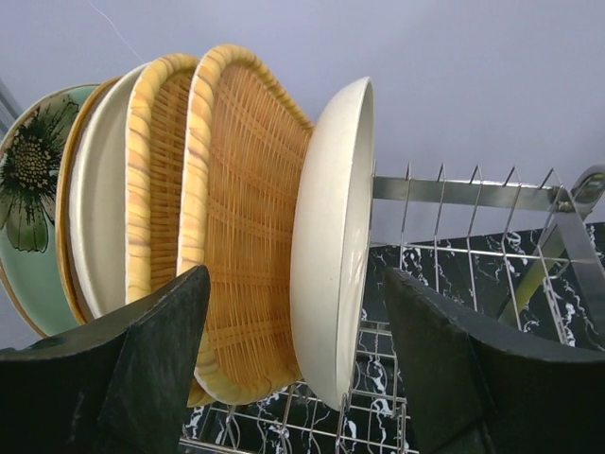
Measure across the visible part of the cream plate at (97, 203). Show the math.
True size ≈ 10.8 cm
Edges: (92, 313), (110, 88)
Size in pixels = √((110 − 92)² + (313 − 88)²) = 226 px
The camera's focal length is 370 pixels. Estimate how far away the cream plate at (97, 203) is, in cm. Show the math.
Depth = focal length × true size ÷ size in pixels = 370 × 10.8 ÷ 226 = 17.7 cm
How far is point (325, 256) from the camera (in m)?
0.157
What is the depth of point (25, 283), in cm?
20.0
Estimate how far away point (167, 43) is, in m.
0.438
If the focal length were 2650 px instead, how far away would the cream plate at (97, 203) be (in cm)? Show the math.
Depth = focal length × true size ÷ size in pixels = 2650 × 10.8 ÷ 226 = 126.6 cm
